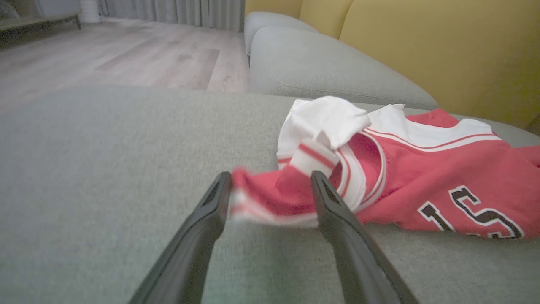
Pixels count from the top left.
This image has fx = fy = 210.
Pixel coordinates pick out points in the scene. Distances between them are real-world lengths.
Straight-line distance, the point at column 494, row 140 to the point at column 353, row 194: 18.3 centimetres.
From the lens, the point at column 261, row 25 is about 148.0 centimetres away.
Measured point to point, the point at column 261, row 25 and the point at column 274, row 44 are 83.3 centimetres apart.
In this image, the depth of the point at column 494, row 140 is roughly 19.3 centimetres.
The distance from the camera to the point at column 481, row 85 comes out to 57.1 centimetres.
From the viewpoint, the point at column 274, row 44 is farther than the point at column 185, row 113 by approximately 57.5 centimetres.
